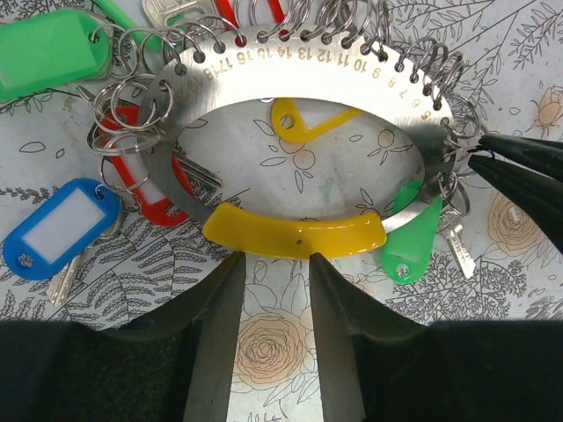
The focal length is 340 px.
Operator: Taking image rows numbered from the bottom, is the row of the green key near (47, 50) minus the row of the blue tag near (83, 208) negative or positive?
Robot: Positive.
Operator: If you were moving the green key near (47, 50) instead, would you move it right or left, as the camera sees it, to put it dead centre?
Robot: Right.
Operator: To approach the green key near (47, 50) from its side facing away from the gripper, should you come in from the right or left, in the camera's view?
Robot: Left.
